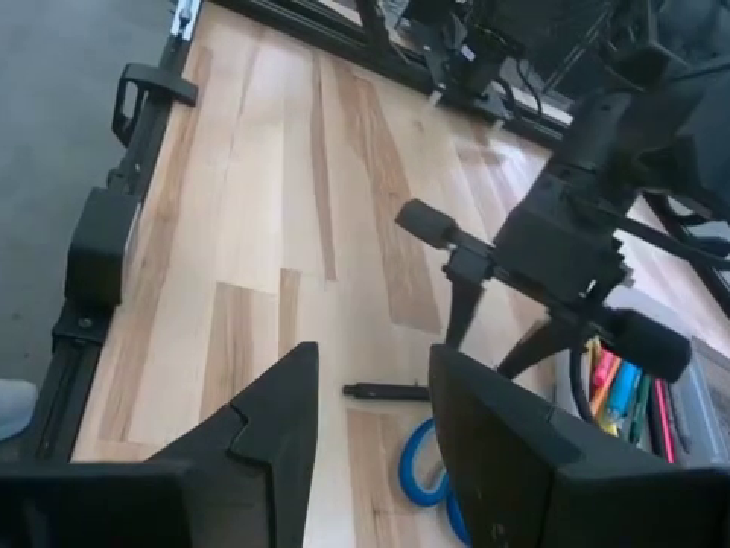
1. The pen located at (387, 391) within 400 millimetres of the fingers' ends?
Yep
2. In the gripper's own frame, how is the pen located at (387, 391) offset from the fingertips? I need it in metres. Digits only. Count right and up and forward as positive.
(0.027, -0.126, 0.177)
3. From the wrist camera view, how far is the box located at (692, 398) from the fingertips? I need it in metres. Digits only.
0.441
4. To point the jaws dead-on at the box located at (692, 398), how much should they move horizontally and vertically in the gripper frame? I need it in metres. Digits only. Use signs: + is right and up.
(0.302, -0.189)
